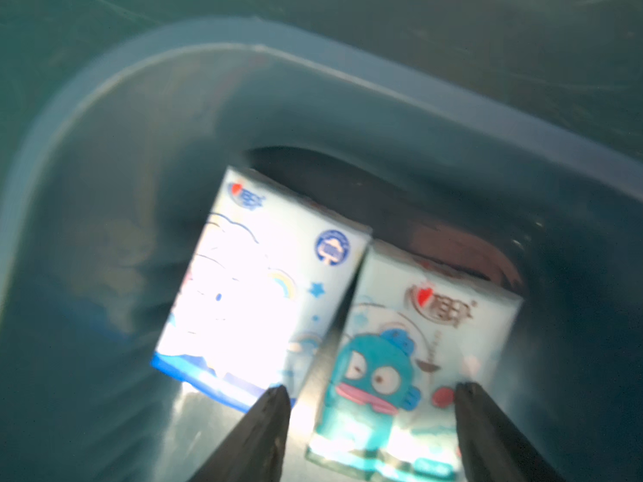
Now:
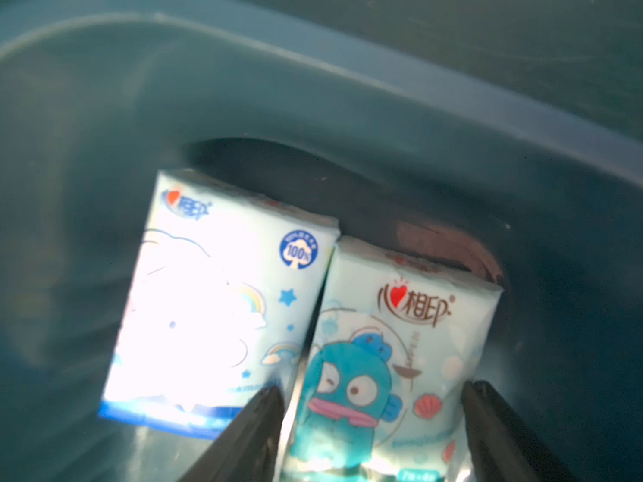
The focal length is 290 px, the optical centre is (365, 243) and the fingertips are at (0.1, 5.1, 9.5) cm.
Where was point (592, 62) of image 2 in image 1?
[627, 91]
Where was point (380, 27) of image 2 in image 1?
[429, 56]
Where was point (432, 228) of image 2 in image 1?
[456, 236]
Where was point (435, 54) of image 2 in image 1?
[480, 81]
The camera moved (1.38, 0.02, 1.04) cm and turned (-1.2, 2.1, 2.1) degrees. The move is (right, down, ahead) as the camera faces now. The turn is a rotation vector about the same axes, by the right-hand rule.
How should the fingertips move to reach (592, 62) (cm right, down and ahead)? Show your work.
Same point in image 1: (627, 91)
Lens distortion: small
Corrected for the turn = (627, 91) rotated by (1.2, -2.1, -2.1) degrees = (605, 79)
Shift in y = 79 - 62 = 17 px
Pixels from centre = 79 - 243 = -164 px
Depth = (focal length × move down - pixels from centre × move ahead) / shift = (290 × 0.02 - (-164) × 1.04) / 17 = (5.8 - (-170.56)) / 17 = 176.36 / 17 = 10.4 cm
Right of the camera ≈ 8.2 cm
Down from the camera ≈ -6.1 cm
From the fingertips = (right, down, depth) - fingertips = (8.2, -6.1, 10.4) - (0.1, 5.1, 9.5) = (8.1, -11.2, 0.9) cm
Is that point where the fingertips would close? no
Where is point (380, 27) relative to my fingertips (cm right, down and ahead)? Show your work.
Same point in image 1: (429, 56)
Lens distortion: small
Corrected for the turn = (429, 56) rotated by (1.2, -2.1, -2.1) degrees = (412, 47)
Shift in x = 412 - 380 = 32 px
Pixels from centre = 412 - 365 = 47 px
Depth = (focal length × move right - pixels from centre × move ahead) / shift = (290 × 1.38 - 47 × 1.04) / 32 = (400.2 - 48.88) / 32 = 351.32 / 32 = 11.0 cm
Right of the camera ≈ 0.6 cm
Down from the camera ≈ -7.6 cm
From the fingertips = (right, down, depth) - fingertips = (0.6, -7.6, 11.0) - (0.1, 5.1, 9.5) = (0.5, -12.7, 1.5) cm
Is that point where the fingertips would close? no
